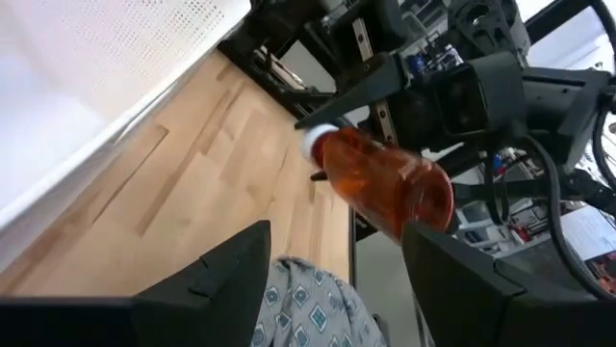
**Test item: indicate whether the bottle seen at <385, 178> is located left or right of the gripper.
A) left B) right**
B)

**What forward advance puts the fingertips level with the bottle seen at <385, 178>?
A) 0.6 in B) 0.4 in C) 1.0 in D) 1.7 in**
C)

